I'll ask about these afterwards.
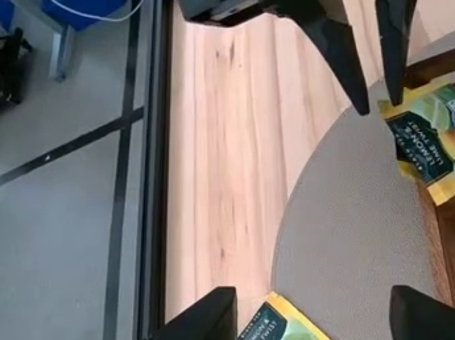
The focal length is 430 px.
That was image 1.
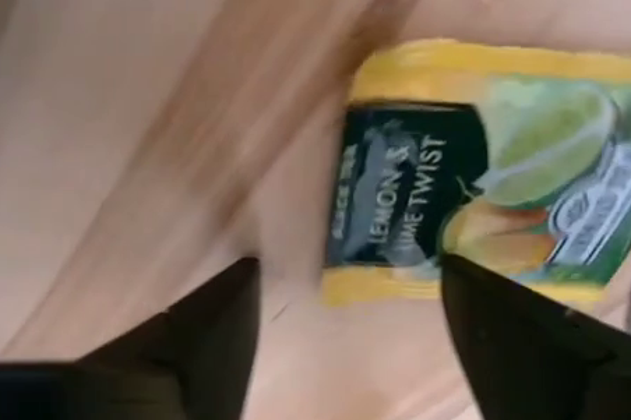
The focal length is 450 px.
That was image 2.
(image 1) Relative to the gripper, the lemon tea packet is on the right.
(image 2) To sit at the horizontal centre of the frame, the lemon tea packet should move left.
